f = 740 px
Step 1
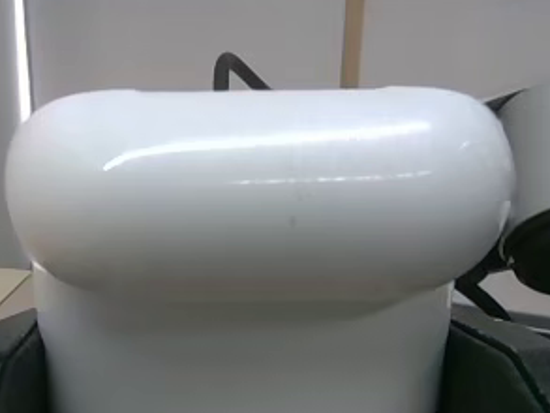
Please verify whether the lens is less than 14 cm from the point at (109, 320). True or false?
true
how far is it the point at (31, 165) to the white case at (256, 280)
2.6 cm
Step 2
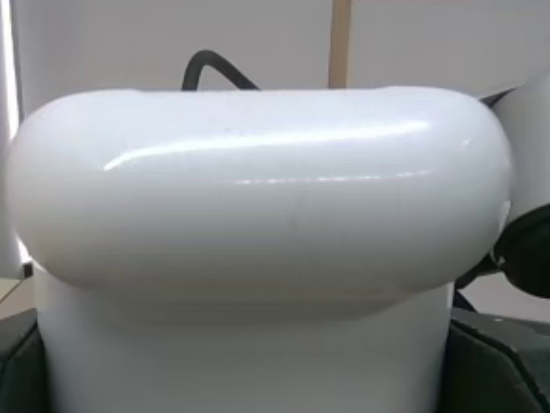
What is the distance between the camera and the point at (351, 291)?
7.9 cm
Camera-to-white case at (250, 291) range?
7.8 cm
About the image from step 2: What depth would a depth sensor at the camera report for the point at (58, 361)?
8.5 cm
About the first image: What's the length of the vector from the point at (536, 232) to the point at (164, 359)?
20.9 cm
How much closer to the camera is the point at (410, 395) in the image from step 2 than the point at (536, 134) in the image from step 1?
19.0 cm
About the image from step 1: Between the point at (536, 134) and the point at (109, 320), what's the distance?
23.0 cm
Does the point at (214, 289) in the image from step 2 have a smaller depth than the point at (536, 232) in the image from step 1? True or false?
true
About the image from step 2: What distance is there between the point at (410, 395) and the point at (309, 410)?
1.2 cm
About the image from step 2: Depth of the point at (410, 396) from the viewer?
9.1 cm
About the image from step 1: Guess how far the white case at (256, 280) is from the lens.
7.7 cm
